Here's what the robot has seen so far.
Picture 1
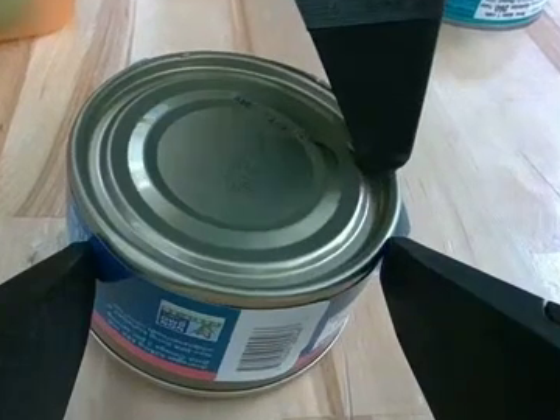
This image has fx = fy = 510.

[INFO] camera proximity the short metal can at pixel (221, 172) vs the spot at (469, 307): spot at (469, 307)
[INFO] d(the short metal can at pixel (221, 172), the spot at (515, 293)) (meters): 0.061
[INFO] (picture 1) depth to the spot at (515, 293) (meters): 0.085
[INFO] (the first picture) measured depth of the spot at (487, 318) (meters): 0.079
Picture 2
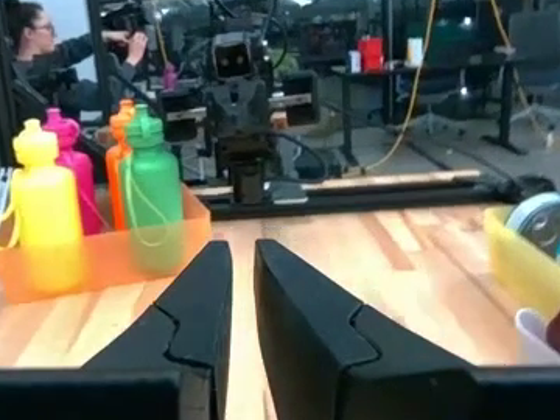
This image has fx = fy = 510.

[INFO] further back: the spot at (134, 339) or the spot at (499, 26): spot at (499, 26)
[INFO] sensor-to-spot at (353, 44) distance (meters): 4.277
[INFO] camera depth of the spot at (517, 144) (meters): 4.486
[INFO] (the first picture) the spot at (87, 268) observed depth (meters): 0.097
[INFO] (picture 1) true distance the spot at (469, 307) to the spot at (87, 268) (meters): 0.068
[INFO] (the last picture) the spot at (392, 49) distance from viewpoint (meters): 4.086
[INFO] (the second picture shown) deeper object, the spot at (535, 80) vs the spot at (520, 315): spot at (535, 80)
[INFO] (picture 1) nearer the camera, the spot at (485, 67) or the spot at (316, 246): spot at (316, 246)
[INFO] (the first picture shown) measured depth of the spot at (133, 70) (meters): 0.125
